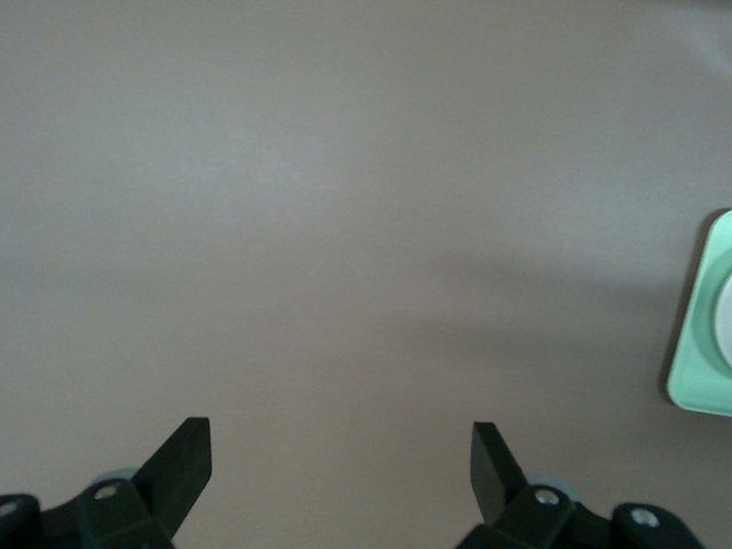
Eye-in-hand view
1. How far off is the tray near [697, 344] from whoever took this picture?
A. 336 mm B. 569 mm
B
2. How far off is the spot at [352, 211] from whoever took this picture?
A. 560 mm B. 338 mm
A
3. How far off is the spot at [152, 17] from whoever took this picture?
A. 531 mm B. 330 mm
A
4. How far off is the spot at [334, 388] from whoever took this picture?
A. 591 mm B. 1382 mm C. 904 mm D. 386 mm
A
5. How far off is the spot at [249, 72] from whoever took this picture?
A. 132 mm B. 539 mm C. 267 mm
B
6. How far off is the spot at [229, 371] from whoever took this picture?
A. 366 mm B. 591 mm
B
